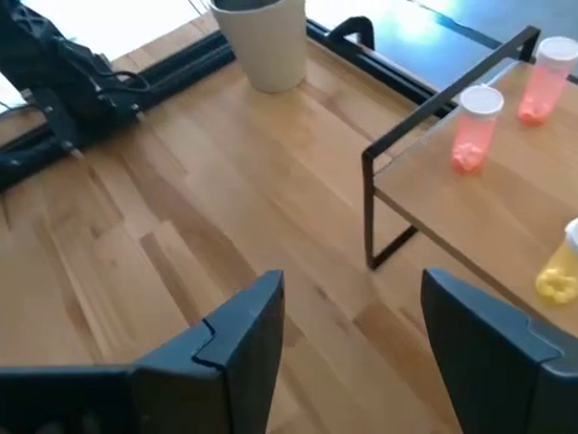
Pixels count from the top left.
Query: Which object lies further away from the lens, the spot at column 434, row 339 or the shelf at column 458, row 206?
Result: The shelf at column 458, row 206.
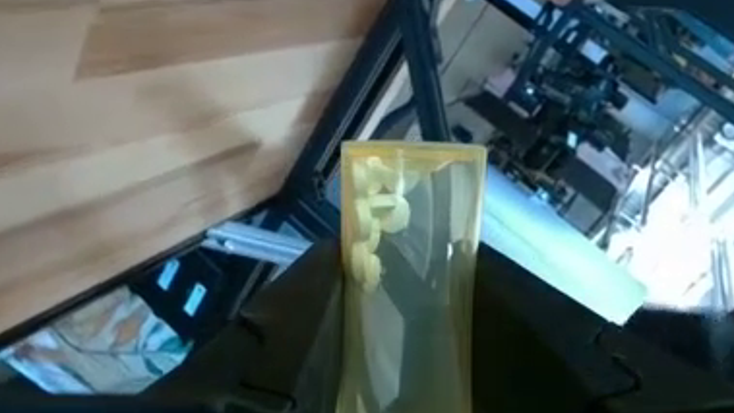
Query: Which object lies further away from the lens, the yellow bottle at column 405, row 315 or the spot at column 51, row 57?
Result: The spot at column 51, row 57.
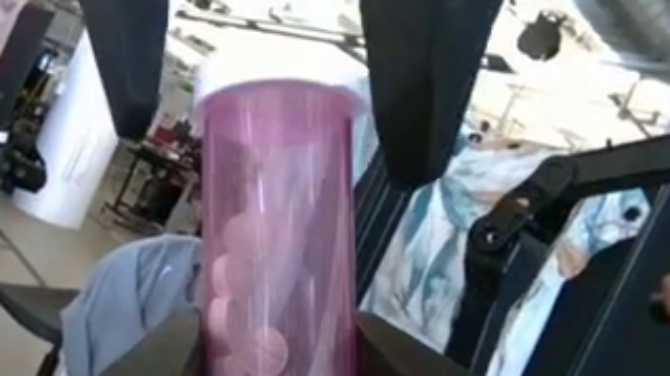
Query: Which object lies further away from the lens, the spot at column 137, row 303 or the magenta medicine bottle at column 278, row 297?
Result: The spot at column 137, row 303.
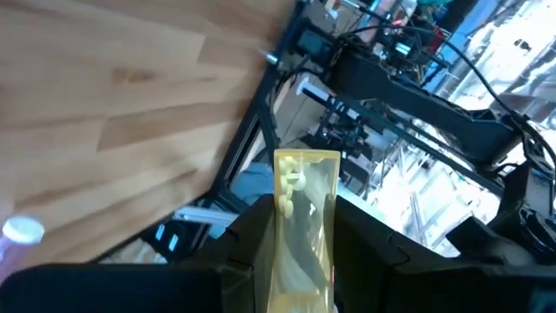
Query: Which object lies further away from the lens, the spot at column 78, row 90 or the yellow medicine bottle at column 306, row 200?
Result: The spot at column 78, row 90.
